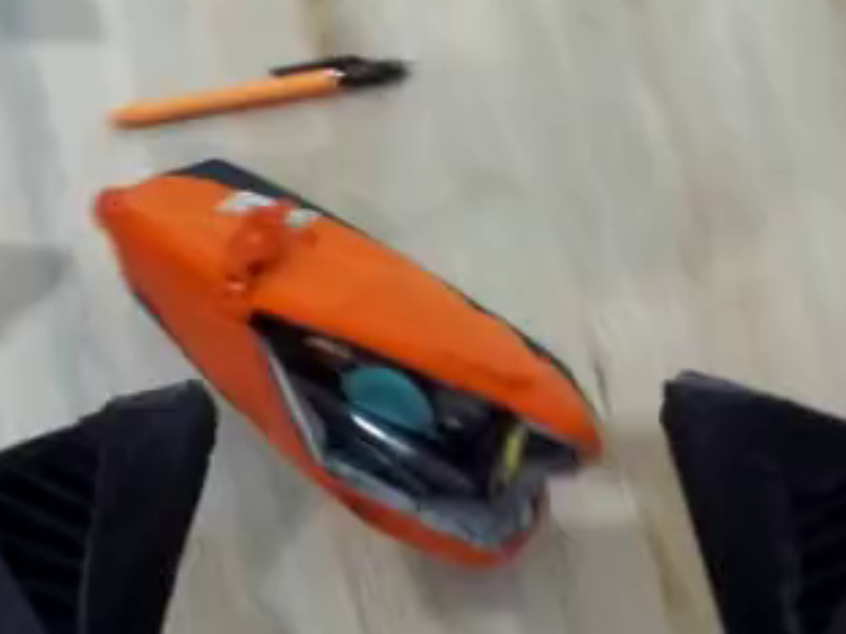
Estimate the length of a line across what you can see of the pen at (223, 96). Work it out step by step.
True size ~ 14.4 cm
Endpoints: (109, 119), (402, 62)
Apparent size = sqrt((402 - 109)**2 + (119 - 62)**2) = 298 px
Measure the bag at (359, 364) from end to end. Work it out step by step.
True size ~ 22.2 cm
Endpoints: (120, 185), (543, 502)
Apparent size = sqrt((543 - 120)**2 + (502 - 185)**2) = 529 px
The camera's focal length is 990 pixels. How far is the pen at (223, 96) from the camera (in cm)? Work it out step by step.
Depth = focal length * true size / apparent size = 990 * 14.4 / 298 = 47.8 cm
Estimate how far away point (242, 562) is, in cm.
46.3
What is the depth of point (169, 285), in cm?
39.9
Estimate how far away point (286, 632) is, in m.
0.458
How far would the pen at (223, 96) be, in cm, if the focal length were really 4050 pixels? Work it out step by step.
Depth = focal length * true size / apparent size = 4050 * 14.4 / 298 = 195.7 cm
